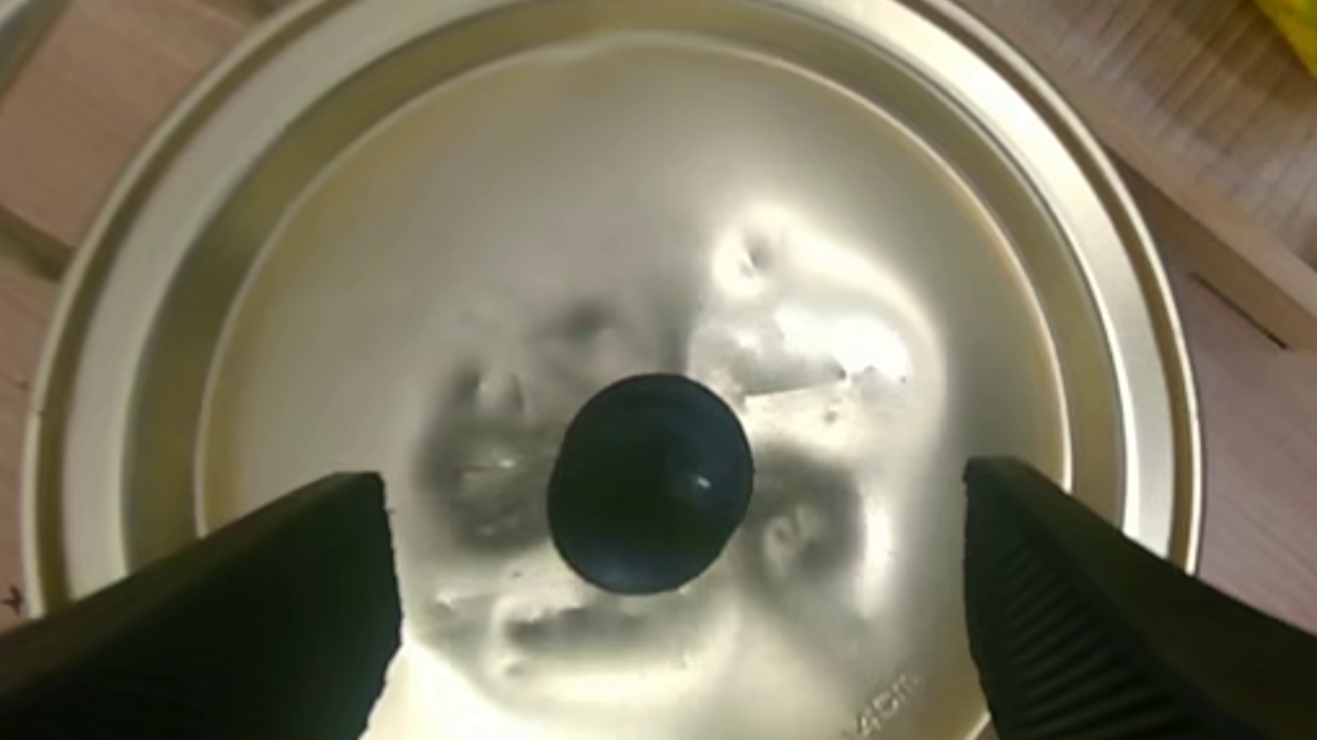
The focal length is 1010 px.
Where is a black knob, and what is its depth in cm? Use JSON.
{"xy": [653, 479], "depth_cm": 12.1}
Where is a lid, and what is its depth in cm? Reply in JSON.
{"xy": [555, 156], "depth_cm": 15.0}
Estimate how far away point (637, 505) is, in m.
0.12
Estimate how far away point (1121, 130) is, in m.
0.21
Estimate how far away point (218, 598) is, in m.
0.08
